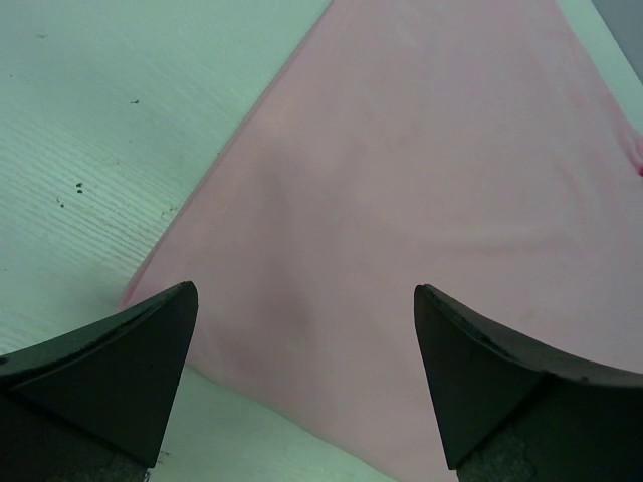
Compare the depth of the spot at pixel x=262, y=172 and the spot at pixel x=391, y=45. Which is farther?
The spot at pixel x=391, y=45
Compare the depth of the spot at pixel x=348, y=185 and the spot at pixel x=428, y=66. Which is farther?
The spot at pixel x=428, y=66
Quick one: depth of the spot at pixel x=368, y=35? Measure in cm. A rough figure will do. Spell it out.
Twenty-seven centimetres
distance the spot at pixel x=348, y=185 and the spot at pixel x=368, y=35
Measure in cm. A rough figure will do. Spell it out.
Eleven centimetres
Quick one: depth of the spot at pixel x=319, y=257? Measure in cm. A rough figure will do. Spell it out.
Twenty-four centimetres
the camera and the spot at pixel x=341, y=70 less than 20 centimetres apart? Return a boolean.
False
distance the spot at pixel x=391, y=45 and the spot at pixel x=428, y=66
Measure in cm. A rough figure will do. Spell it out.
Four centimetres
